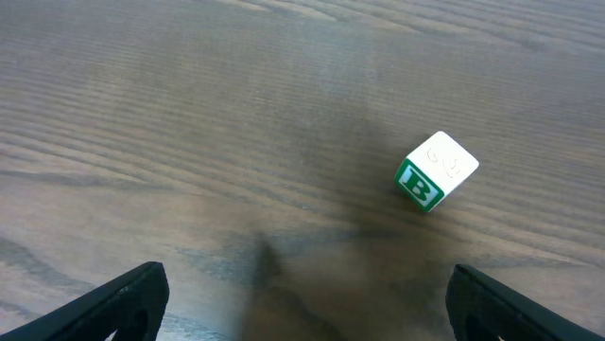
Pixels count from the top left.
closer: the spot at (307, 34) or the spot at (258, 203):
The spot at (258, 203)
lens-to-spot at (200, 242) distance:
18.0 cm
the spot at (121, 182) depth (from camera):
19.6 cm
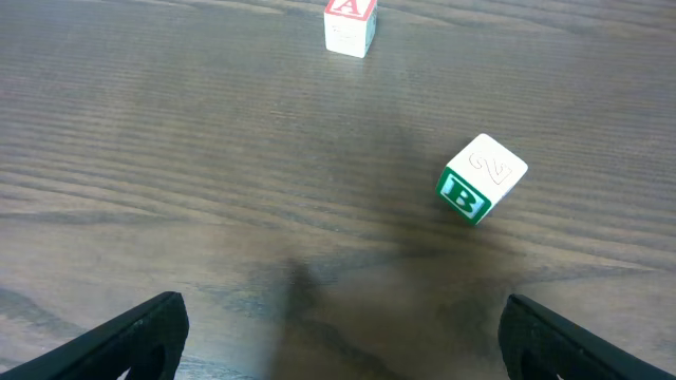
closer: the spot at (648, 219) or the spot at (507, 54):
The spot at (648, 219)
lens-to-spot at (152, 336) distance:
8.0 cm
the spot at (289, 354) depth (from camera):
16.3 cm
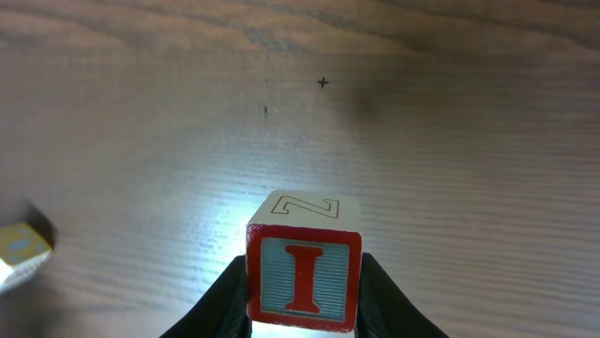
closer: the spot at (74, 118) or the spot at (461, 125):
The spot at (461, 125)
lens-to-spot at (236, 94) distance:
18.5 cm
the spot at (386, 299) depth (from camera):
6.8 cm
